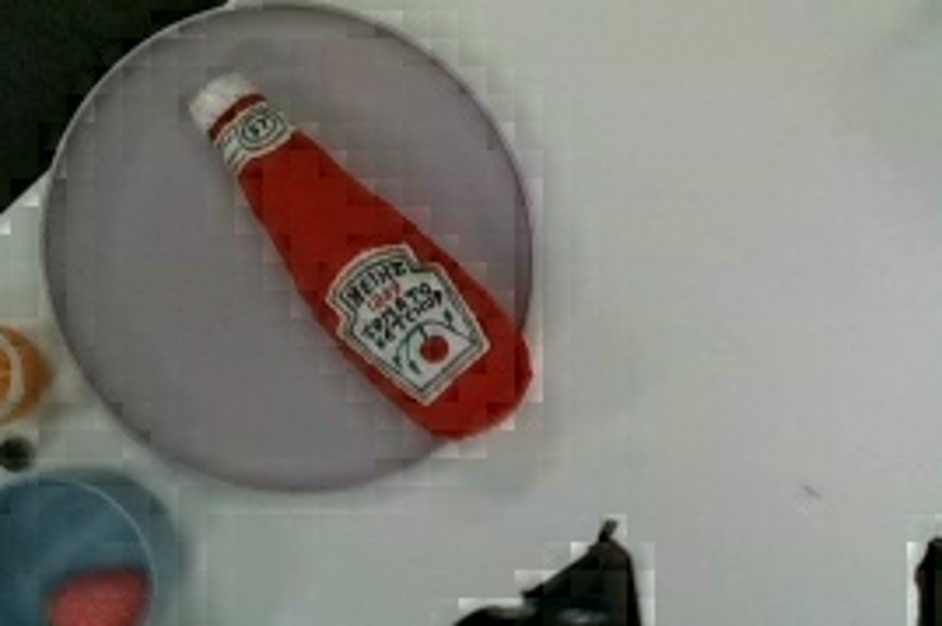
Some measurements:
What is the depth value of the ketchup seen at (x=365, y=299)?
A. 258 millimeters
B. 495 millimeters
B. 495 millimeters
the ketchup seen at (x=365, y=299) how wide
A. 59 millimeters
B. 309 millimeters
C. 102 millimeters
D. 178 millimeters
A. 59 millimeters
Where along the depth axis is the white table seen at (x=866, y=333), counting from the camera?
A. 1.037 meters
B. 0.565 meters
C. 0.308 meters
B. 0.565 meters
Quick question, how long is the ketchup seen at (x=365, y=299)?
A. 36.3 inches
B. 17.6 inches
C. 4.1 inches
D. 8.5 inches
D. 8.5 inches
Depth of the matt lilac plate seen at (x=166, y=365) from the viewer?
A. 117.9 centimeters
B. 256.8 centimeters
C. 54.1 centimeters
C. 54.1 centimeters
